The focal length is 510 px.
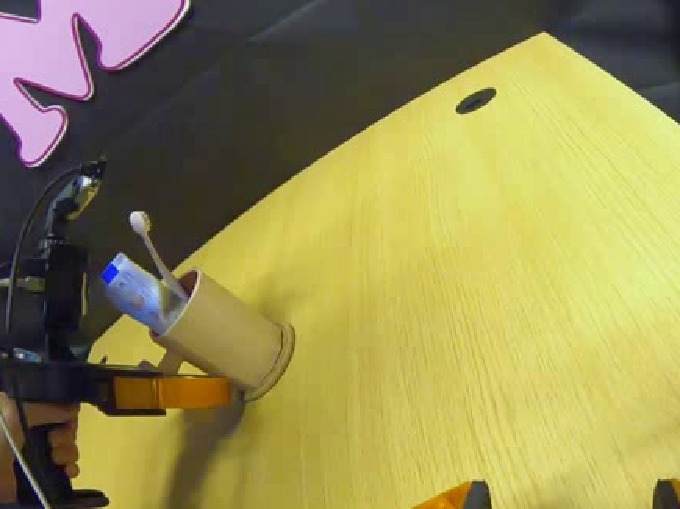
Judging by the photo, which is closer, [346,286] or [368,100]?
[346,286]

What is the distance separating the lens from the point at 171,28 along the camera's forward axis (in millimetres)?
586

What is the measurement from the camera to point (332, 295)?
1.450 ft

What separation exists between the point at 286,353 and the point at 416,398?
0.551 feet

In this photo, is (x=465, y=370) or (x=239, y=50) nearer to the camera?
(x=465, y=370)

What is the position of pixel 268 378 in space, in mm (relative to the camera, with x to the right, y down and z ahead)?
(-68, 115, 420)

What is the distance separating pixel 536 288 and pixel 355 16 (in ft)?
1.66

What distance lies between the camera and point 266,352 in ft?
1.40

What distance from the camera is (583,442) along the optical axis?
18.8 centimetres

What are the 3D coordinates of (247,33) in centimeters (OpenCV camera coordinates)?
(-15.1, -31.9, 60.7)

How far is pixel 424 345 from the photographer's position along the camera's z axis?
1.030 ft

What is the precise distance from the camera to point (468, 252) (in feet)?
1.15

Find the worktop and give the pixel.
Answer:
[572, 322]

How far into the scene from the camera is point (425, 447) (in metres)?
0.26

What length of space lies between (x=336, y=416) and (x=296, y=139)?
516 mm

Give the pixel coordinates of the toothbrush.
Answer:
(143, 230)

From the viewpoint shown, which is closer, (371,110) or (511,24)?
(511,24)

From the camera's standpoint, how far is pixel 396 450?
0.27m

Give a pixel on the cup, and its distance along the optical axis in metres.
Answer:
(225, 334), 0.406 metres

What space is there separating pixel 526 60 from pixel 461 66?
0.12m
